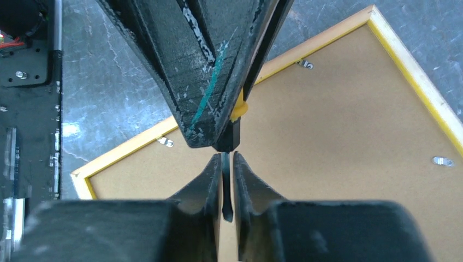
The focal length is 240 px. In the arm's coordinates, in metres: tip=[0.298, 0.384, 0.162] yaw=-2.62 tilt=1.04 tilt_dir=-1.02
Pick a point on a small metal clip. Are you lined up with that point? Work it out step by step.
Small metal clip: pixel (443, 161)
Where the gripper would land, going straight down: (235, 162)
Offset right in the picture ≈ 0.241 m
Offset up in the picture ≈ 0.000 m
Picture right, in the arm's axes = (cos(yaw), sin(yaw)) = (cos(-2.62), sin(-2.62)) = (-0.867, -0.498)
Picture up, in the arm's axes = (-sin(yaw), cos(yaw)) = (0.498, -0.867)
Move = offset right × picture right + offset up × picture up = 0.241 × (-0.867, -0.498) + 0.000 × (0.498, -0.867) = (-0.209, -0.120) m
Target = tip + move = (0.298, 0.384) + (-0.209, -0.120) = (0.089, 0.264) m
Distance to move = √((-0.209)² + (-0.120)²) = 0.241 m
Lined up (within 0.02 m)? 0.241 ≥ 0.02, so no
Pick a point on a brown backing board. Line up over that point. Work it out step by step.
Brown backing board: pixel (343, 137)
Where the gripper would land, going straight down: (235, 162)
Offset right in the picture ≈ 0.129 m
Offset up in the picture ≈ 0.028 m
Picture right, in the arm's axes = (cos(yaw), sin(yaw)) = (cos(-2.62), sin(-2.62)) = (-0.867, -0.498)
Picture up, in the arm's axes = (-sin(yaw), cos(yaw)) = (0.498, -0.867)
Move = offset right × picture right + offset up × picture up = 0.129 × (-0.867, -0.498) + 0.028 × (0.498, -0.867) = (-0.098, -0.089) m
Target = tip + move = (0.298, 0.384) + (-0.098, -0.089) = (0.200, 0.295) m
Distance to move = √((-0.098)² + (-0.089)²) = 0.132 m
Lined up to begin with (within 0.02 m)? 0.132 ≥ 0.02, so no
